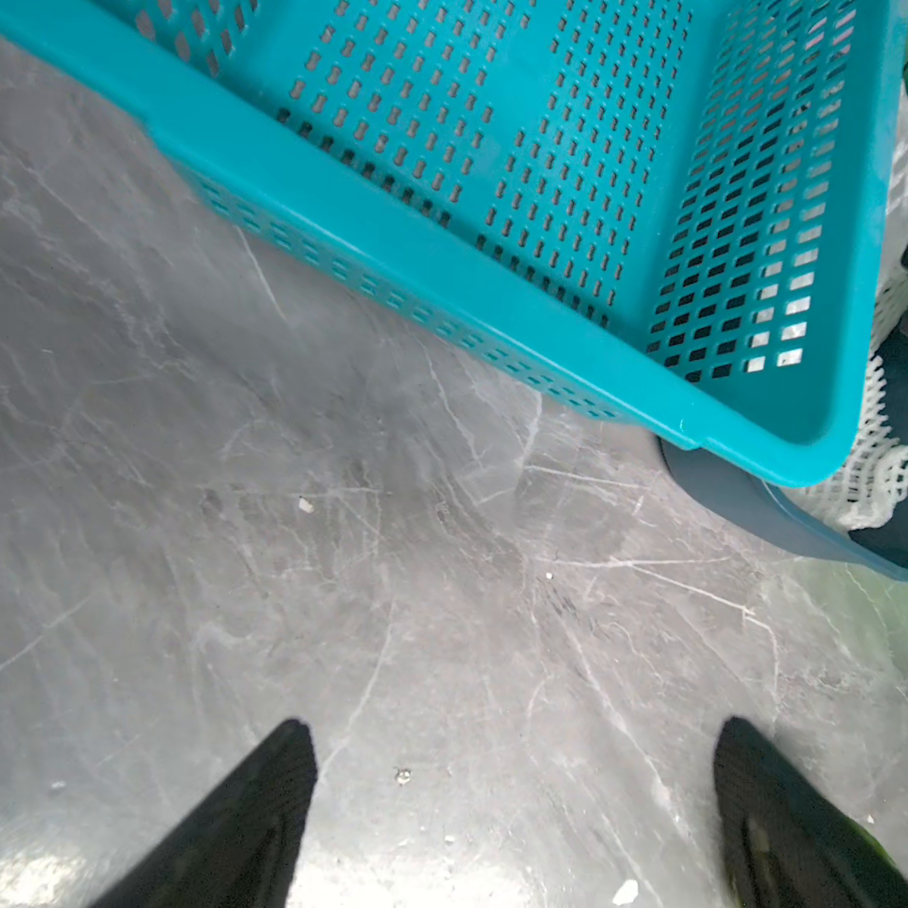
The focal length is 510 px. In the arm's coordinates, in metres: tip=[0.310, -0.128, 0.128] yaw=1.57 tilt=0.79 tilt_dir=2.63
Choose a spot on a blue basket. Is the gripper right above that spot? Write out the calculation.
Blue basket: at (596, 181)
Spot straight below the gripper: (390, 654)
Offset right in the picture ≈ 0.091 m
Offset up in the picture ≈ 0.217 m
Picture right, in the arm's axes = (cos(yaw), sin(yaw)) = (cos(1.57), sin(1.57)) = (0.001, 1.000)
Picture up, in the arm's axes = (-sin(yaw), cos(yaw)) = (-1.000, 0.001)
Move = offset right × picture right + offset up × picture up = 0.091 × (0.001, 1.000) + 0.217 × (-1.000, 0.001) = (-0.217, 0.091) m
New position = tip + move = (0.310, -0.128) + (-0.217, 0.091) = (0.093, -0.037) m
Distance to move = √((-0.217)² + 0.091²) = 0.235 m
Lined up (within 0.02 m)? 0.235 ≥ 0.02, so no
